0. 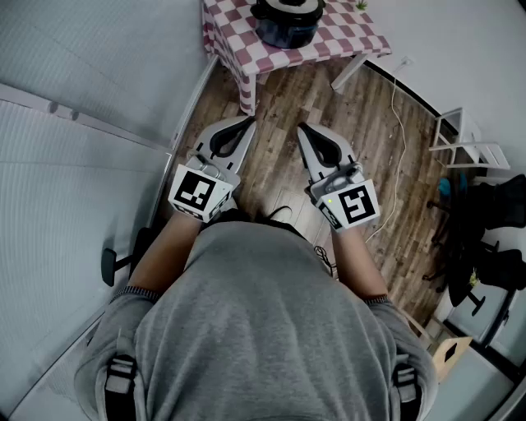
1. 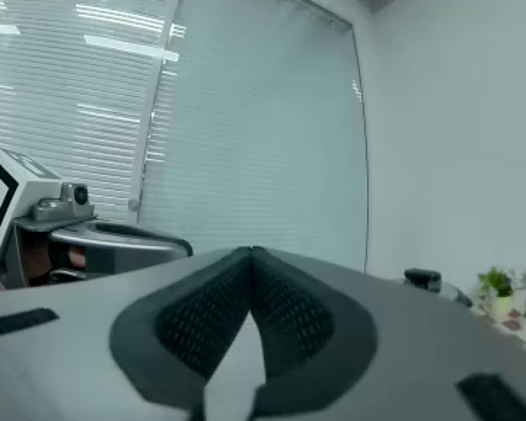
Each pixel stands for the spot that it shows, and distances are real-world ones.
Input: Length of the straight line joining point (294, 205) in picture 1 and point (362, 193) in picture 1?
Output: 43.9 centimetres.
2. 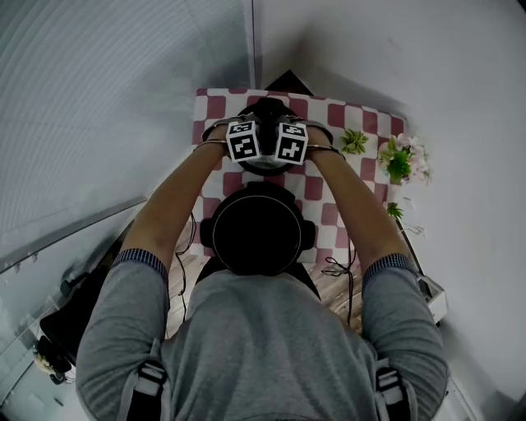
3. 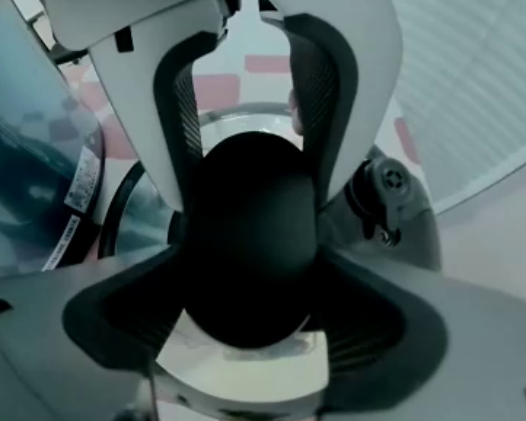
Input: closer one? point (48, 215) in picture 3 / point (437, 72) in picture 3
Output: Point (48, 215) in picture 3.
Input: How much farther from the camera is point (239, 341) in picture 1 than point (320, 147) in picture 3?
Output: 75.9 centimetres.
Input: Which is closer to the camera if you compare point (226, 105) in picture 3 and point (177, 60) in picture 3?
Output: Point (177, 60) in picture 3.
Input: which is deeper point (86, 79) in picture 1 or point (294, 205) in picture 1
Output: Point (294, 205) in picture 1.
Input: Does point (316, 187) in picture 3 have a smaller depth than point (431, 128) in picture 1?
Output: Yep.
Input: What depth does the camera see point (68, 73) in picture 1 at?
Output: 48.3 centimetres.
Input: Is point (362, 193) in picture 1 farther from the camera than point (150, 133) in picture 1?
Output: Yep.
